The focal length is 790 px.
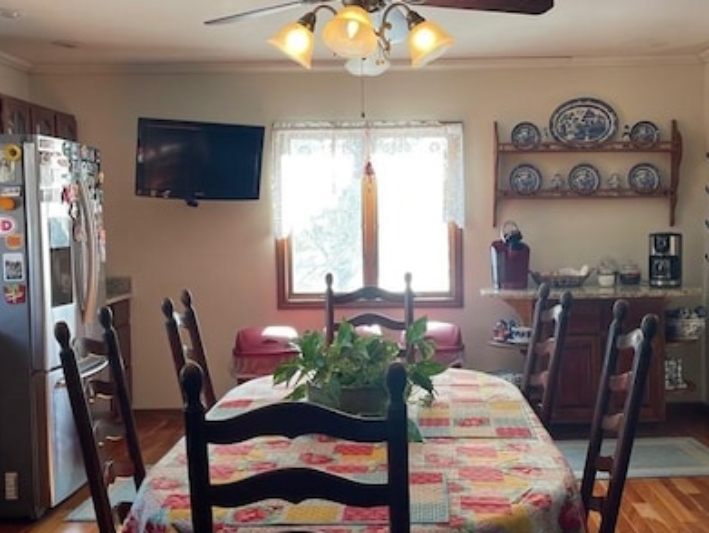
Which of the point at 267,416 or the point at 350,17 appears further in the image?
the point at 350,17

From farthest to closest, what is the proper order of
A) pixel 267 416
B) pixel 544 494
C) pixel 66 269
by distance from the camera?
pixel 66 269
pixel 544 494
pixel 267 416

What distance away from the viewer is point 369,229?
17.7 feet

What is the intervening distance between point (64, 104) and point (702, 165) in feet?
14.2

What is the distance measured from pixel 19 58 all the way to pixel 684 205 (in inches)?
176

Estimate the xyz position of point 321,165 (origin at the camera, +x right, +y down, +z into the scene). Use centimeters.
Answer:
(-22, -68, 539)

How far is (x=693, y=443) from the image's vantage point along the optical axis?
15.1 feet

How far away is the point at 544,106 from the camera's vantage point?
17.4ft

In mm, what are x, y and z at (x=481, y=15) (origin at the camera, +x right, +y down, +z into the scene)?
(662, -1304, 4087)

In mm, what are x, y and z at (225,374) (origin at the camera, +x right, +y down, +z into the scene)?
(-889, 752, 5586)

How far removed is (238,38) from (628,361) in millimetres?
3072

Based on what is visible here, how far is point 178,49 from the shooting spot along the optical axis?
4993mm

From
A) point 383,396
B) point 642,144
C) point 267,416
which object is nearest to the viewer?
point 267,416

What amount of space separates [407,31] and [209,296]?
10.6 feet

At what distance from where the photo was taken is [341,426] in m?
1.40

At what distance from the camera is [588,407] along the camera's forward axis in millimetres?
4845

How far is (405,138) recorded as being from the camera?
5327 mm

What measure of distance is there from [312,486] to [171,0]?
3016 millimetres

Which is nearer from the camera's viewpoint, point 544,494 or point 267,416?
point 267,416

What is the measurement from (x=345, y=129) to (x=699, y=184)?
2411mm

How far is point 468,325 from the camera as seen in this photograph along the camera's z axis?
5.40m

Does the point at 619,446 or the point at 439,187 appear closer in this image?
the point at 619,446

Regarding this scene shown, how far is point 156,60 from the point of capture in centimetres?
533
